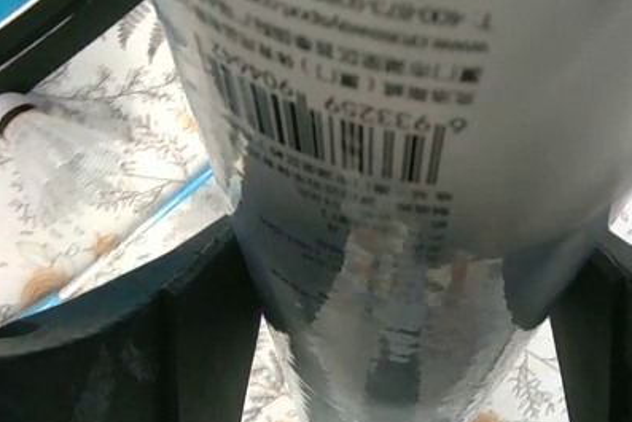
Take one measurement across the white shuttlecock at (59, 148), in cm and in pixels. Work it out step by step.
Physical size: about 7.0 cm
Endpoints: (35, 104), (91, 204)
Apparent size = sqrt((91 - 35)^2 + (204 - 104)^2) = 115 px
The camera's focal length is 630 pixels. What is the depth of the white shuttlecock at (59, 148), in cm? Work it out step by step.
Distance from the camera = focal length * physical size / apparent size = 630 * 7.0 / 115 = 38.3 cm
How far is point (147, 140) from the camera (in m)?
0.39
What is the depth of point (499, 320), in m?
0.10
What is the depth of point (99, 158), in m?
0.39
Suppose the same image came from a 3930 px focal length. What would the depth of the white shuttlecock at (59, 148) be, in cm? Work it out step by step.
Distance from the camera = focal length * physical size / apparent size = 3930 * 7.0 / 115 = 239.2 cm
